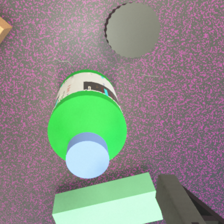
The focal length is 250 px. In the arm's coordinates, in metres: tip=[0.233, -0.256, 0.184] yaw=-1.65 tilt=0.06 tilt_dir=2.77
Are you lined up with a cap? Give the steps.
Cap: at (132, 29)
Where the gripper would land: (73, 69)
Offset right in the image: about 0.057 m
Offset up in the image: about 0.048 m
Image right, in the arm's axes = (cos(yaw), sin(yaw)) = (cos(-1.65), sin(-1.65)) = (-0.079, -0.997)
Image up, in the arm's axes = (-sin(yaw), cos(yaw)) = (0.997, -0.079)
Move = offset right * image right + offset up * image up = 0.057 * (-0.079, -0.997) + 0.048 * (0.997, -0.079) = (0.043, -0.061) m
Goal = tip + move = (0.233, -0.256) + (0.043, -0.061) = (0.276, -0.317) m
Distance to move = sqrt(0.043^2 + (-0.061)^2) = 0.075 m
Lined up (within 0.02 m)? 0.075 >= 0.02, so no
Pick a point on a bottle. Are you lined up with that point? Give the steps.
Bottle: at (87, 123)
Where the gripper would land: (73, 69)
Offset right in the image: about 0.015 m
Offset up in the image: about -0.015 m
Image right, in the arm's axes = (cos(yaw), sin(yaw)) = (cos(-1.65), sin(-1.65)) = (-0.079, -0.997)
Image up, in the arm's axes = (-sin(yaw), cos(yaw)) = (0.997, -0.079)
Move = offset right * image right + offset up * image up = 0.015 * (-0.079, -0.997) + (-0.015) * (0.997, -0.079) = (-0.016, -0.014) m
Goal = tip + move = (0.233, -0.256) + (-0.016, -0.014) = (0.217, -0.270) m
Distance to move = sqrt((-0.016)^2 + (-0.014)^2) = 0.021 m
Lined up (within 0.02 m)? 0.021 >= 0.02, so no
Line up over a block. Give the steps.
Block: at (110, 203)
Where the gripper would land: (73, 69)
Offset right in the image: about 0.049 m
Offset up in the image: about -0.157 m
Image right, in the arm's axes = (cos(yaw), sin(yaw)) = (cos(-1.65), sin(-1.65)) = (-0.079, -0.997)
Image up, in the arm's axes = (-sin(yaw), cos(yaw)) = (0.997, -0.079)
Move = offset right * image right + offset up * image up = 0.049 * (-0.079, -0.997) + (-0.157) * (0.997, -0.079) = (-0.160, -0.036) m
Goal = tip + move = (0.233, -0.256) + (-0.160, -0.036) = (0.073, -0.292) m
Distance to move = sqrt((-0.160)^2 + (-0.036)^2) = 0.164 m
Already lined up (within 0.02 m)? 0.164 >= 0.02, so no
